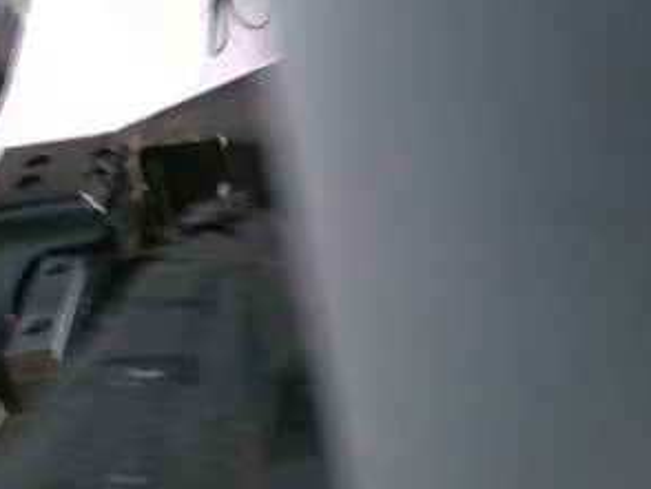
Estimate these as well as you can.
Which is farther from the spot the photo was taken from, the point at <195, 326> or the point at <43, 173>? the point at <43, 173>
From where the camera stands, is the point at <76, 224> or the point at <494, 361> closer? the point at <494, 361>
how far past the point at <532, 268> is the point at <36, 344>, depth-wise
Roughly is fine. Spell it out. one hundred forty millimetres
